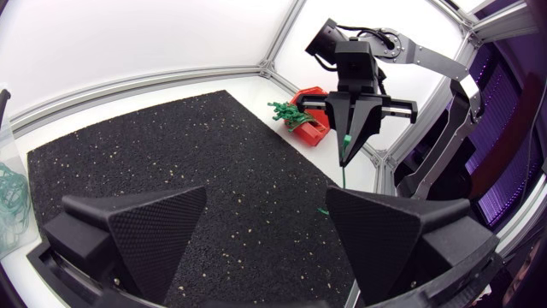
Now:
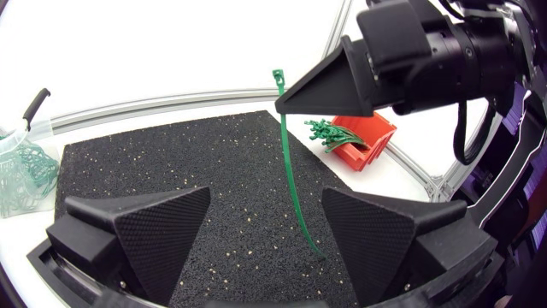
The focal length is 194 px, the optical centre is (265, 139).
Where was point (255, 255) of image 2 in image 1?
[254, 232]
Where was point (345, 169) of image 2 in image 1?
[303, 145]
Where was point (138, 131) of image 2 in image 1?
[104, 123]
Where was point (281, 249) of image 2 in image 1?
[273, 222]
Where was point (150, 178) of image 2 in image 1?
[135, 175]
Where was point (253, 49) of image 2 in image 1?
[214, 28]
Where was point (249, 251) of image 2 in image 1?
[249, 230]
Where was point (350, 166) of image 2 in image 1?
[307, 142]
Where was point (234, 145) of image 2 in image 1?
[205, 129]
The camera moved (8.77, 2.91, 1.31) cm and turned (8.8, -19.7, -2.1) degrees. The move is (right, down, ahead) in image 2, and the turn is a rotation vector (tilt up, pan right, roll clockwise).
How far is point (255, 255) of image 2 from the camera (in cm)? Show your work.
Same point in image 1: (254, 232)
Lens distortion: too large to triangulate
Estimated depth ≈ 24.8 cm
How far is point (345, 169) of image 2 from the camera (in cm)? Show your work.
Same point in image 1: (303, 145)
Lens distortion: too large to triangulate
Estimated depth ≈ 49.3 cm
